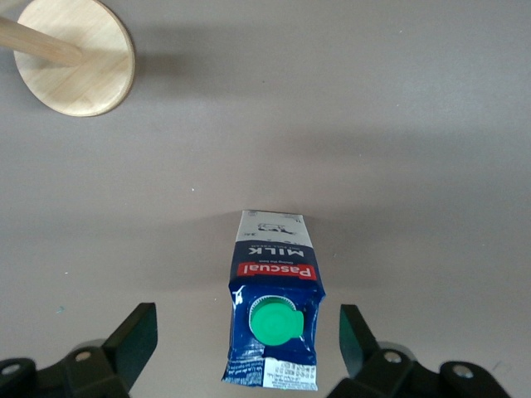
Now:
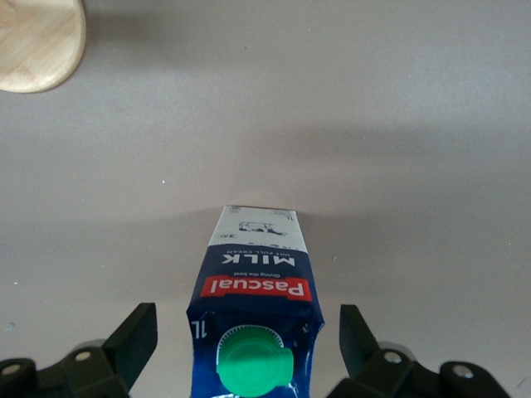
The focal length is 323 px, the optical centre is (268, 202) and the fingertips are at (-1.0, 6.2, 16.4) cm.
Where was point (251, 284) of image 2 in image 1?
[273, 268]
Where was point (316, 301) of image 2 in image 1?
[319, 280]
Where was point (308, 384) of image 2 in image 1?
[313, 337]
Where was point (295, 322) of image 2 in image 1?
[305, 294]
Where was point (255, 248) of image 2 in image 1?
[272, 243]
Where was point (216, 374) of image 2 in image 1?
[249, 329]
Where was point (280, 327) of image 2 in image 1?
[294, 297]
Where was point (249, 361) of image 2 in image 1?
[272, 320]
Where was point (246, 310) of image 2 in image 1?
[270, 285]
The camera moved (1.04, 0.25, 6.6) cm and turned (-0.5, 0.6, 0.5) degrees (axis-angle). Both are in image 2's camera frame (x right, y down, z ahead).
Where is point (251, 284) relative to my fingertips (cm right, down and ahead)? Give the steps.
In image 1: (273, 268)
Lens distortion: small
Without the rotation = (273, 268) rotated by (0.5, -0.6, -0.5) degrees = (270, 265)
Disparity in x = 270 − 251 = 19 px
Pixels from centre = 270 − 268 = 2 px
Depth = (focal length × move right − pixels from centre × move ahead) / disparity = (323 × 1.04 − 2 × 6.6) / 19 = (335.92 − 13.2) / 19 = 322.72 / 19 = 17.0 cm
Right of the camera = (x − centre x) × depth / focal length = (251 − 268) × 17.0 / 323 = -0.9 cm
Down from the camera = (y − centre y) × depth / focal length = (284 − 202) × 17.0 / 323 = 4.3 cm
From the fingertips = (right, down, depth) − fingertips = (-0.9, 4.3, 17.0) − (-1.0, 6.2, 16.4) = (0.1, -1.9, 0.6) cm
Between the fingers? no
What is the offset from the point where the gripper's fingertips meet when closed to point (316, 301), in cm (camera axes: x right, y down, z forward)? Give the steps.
In image 1: (319, 280)
Lens distortion: small
Without the rotation = (319, 280) rotated by (0.5, -0.6, -0.5) degrees = (316, 276)
Disparity in y = 276 − 301 = -25 px
Pixels from centre = 276 − 202 = 74 px
Depth = (focal length × move down − pixels from centre × move ahead) / disparity = (323 × 0.25 − 74 × 6.6) / (-25) = (80.75 − 488.4) / (-25) = -407.65 / (-25) = 16.3 cm
Right of the camera = (x − centre x) × depth / focal length = (316 − 268) × 16.3 / 323 = 2.4 cm
Down from the camera = (y − centre y) × depth / focal length = (301 − 202) × 16.3 / 323 = 5.0 cm
From the fingertips = (right, down, depth) − fingertips = (2.4, 5.0, 16.3) − (-1.0, 6.2, 16.4) = (3.4, -1.2, -0.1) cm
Between the fingers? maybe
